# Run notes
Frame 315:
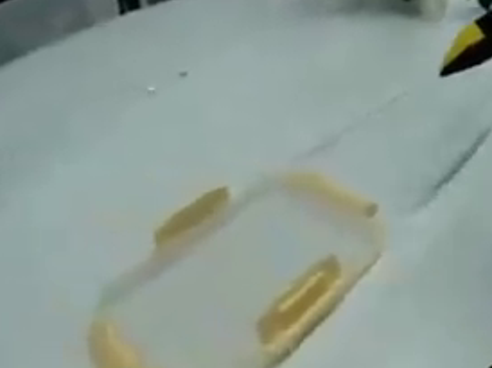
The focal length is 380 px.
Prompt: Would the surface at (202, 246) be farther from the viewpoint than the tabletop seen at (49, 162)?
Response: no

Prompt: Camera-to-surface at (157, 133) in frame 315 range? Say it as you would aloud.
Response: thirty-nine centimetres

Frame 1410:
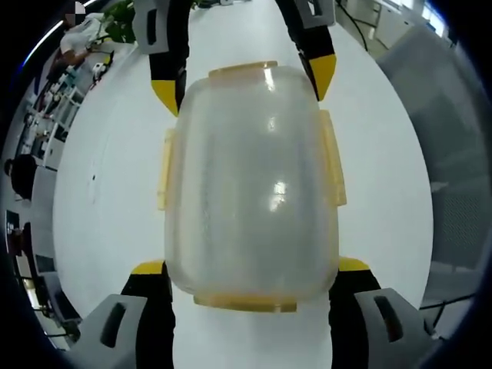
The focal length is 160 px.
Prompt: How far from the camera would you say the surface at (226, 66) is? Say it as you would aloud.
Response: twenty-one centimetres

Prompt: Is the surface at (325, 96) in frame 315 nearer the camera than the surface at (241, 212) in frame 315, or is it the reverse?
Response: the surface at (241, 212) in frame 315

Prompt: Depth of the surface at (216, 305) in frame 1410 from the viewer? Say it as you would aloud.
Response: eight centimetres

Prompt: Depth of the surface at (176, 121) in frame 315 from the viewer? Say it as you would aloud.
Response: forty centimetres

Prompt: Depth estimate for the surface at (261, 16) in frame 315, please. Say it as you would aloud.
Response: seventy-three centimetres

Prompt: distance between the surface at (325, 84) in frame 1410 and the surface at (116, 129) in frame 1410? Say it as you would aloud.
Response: thirty-six centimetres

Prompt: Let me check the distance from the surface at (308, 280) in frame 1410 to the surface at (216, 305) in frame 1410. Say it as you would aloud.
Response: six centimetres

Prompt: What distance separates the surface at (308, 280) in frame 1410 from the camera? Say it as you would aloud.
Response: seven centimetres

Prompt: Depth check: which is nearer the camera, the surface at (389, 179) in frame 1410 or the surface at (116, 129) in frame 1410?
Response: the surface at (389, 179) in frame 1410

